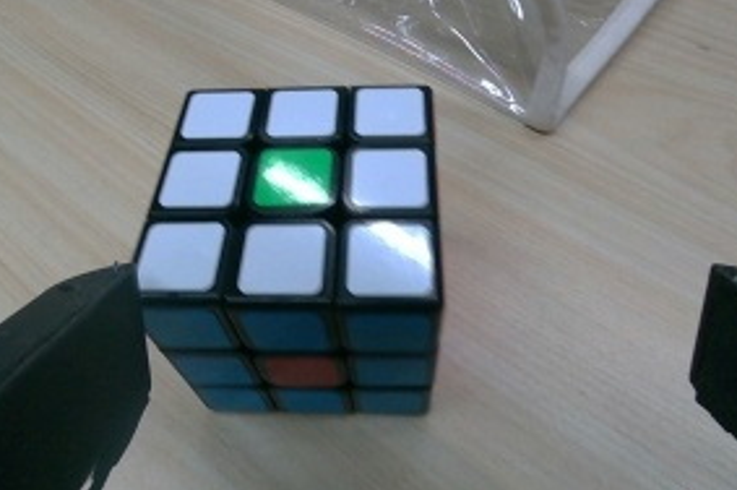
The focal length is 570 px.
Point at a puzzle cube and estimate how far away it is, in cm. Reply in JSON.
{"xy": [292, 243], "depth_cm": 10.2}
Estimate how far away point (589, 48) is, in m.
0.212
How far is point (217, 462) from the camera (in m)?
0.136
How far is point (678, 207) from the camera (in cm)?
17.2
